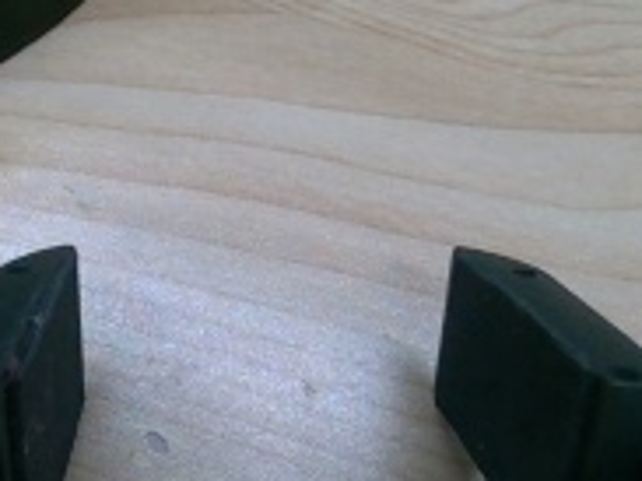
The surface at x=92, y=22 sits 0.14 m from the camera.
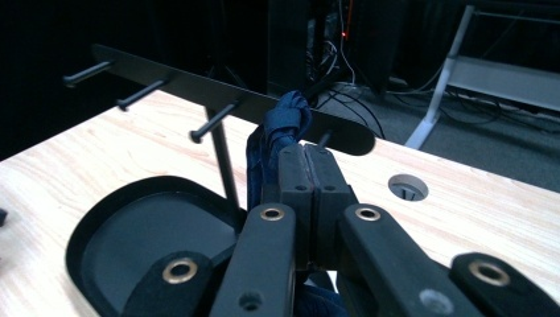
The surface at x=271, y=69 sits 1.37 m from the camera.
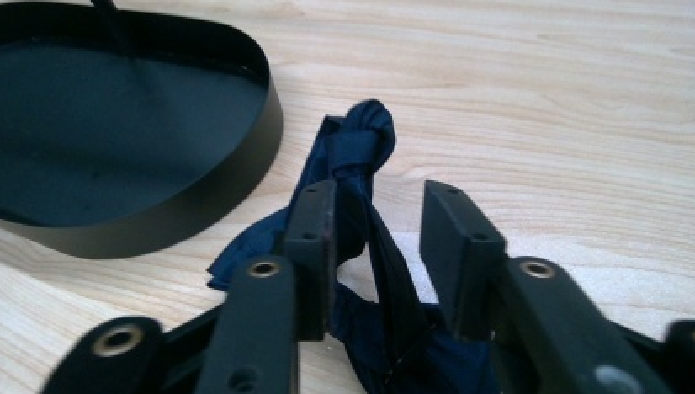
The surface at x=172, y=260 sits 0.17 m from the camera.
